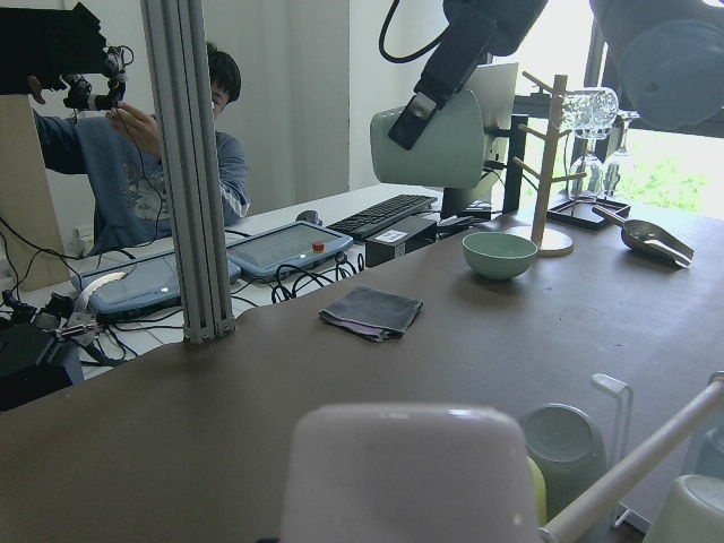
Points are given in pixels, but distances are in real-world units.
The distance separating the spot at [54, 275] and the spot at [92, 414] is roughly sixty-seven centimetres.
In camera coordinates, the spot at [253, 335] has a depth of seventy-six centimetres.
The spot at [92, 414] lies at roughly fifty-nine centimetres from the camera.
